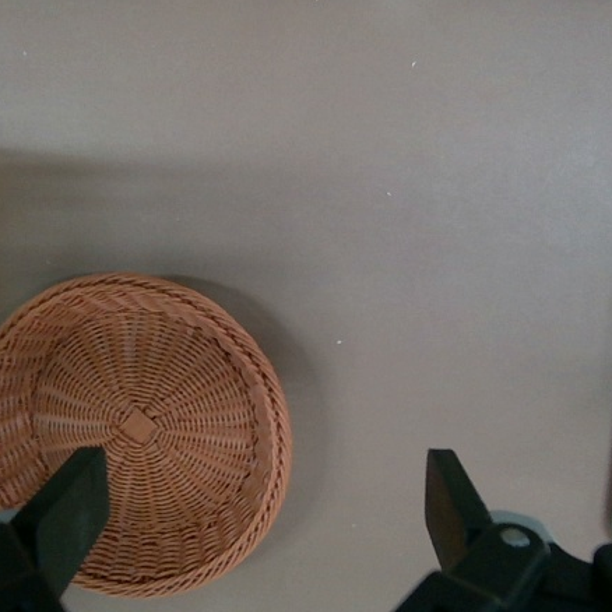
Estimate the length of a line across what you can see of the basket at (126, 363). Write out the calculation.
Actual size ≈ 28.8 cm
Opposite edges: (4, 323), (260, 539)
Size in pixels = √((260 - 4)² + (539 - 323)²) = 335 px
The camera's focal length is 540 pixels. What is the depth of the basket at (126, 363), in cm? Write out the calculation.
Distance = focal length · actual size / size in pixels = 540 · 28.8 / 335 = 46.4 cm
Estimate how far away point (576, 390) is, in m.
0.49
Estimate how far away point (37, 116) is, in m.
0.50
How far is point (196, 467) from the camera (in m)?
0.51
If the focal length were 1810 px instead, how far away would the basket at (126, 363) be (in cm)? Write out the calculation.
Distance = focal length · actual size / size in pixels = 1810 · 28.8 / 335 = 155.6 cm
